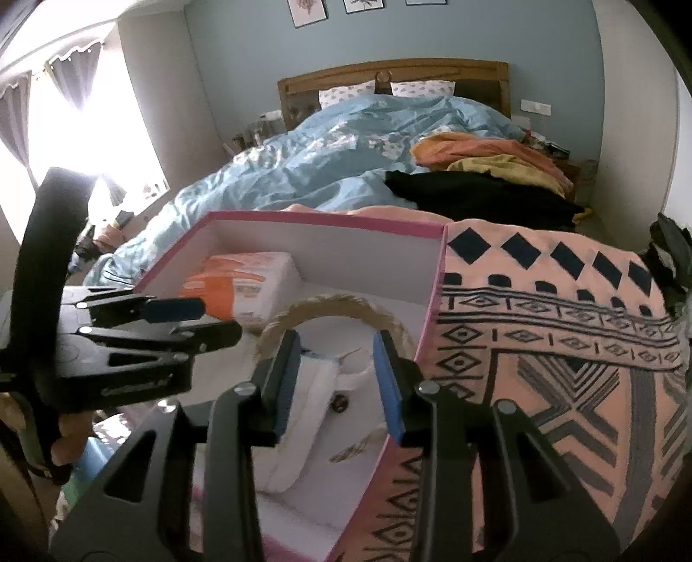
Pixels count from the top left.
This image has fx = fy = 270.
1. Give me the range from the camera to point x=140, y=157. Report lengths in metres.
1.743
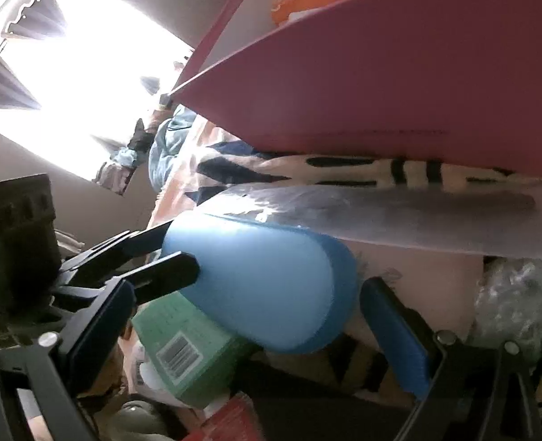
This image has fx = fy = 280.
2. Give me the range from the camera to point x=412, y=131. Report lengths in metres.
0.116
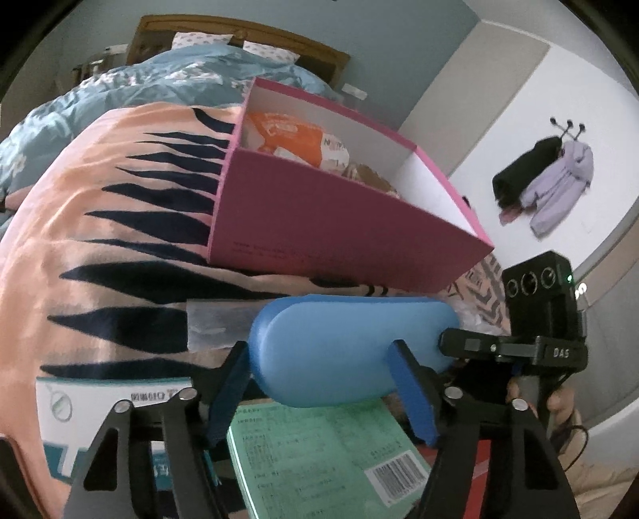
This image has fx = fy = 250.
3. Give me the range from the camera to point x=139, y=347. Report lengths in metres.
0.125
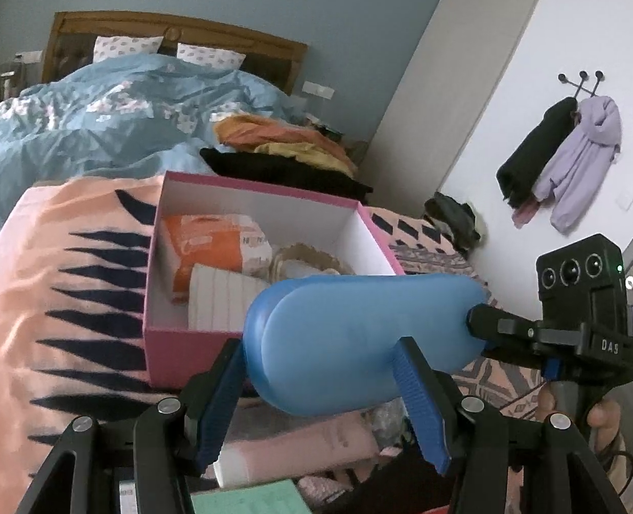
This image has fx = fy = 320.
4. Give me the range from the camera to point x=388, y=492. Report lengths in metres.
0.218
